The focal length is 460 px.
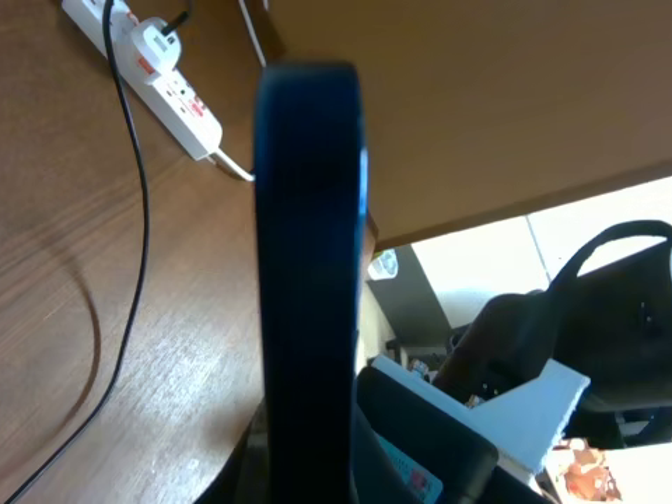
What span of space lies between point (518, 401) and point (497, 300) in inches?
4.77

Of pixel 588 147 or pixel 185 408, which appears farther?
pixel 588 147

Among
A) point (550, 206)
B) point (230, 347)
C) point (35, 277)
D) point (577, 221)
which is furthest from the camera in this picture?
point (577, 221)

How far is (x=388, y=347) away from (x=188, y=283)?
2.777 m

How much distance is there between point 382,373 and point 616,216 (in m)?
2.833

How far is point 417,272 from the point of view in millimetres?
2946

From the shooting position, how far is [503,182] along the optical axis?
0.871 metres

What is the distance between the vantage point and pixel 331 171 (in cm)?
5.1

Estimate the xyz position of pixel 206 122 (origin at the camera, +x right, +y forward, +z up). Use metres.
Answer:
(-0.156, 0.538, 0.155)

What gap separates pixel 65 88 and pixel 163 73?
9.5cm

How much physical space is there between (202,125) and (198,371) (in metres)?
0.281

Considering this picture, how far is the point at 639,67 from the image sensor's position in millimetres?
731

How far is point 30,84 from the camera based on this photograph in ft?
1.216

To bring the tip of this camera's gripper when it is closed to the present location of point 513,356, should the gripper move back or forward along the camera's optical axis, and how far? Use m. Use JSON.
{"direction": "forward", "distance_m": 0.113}

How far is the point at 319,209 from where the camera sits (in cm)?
5.2

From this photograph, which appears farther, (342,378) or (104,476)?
(104,476)

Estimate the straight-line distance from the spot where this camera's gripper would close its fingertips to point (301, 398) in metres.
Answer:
0.036

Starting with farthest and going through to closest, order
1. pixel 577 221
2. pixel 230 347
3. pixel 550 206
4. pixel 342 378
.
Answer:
pixel 577 221 > pixel 550 206 > pixel 230 347 > pixel 342 378

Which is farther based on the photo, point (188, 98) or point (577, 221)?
point (577, 221)

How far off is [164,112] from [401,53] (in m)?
0.486

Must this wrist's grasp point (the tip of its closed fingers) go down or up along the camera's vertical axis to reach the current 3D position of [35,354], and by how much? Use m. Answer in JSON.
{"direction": "down", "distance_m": 0.041}

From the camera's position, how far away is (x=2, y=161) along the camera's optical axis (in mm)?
332

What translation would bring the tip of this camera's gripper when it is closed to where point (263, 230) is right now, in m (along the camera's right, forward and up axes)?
(-0.003, -0.042, 0.036)

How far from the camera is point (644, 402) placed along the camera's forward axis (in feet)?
0.568

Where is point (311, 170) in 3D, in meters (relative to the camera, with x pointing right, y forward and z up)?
(-0.003, 0.051, 0.009)

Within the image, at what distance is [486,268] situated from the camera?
9.292 feet

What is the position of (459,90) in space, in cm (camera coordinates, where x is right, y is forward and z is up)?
(21.8, 81.6, 28.7)
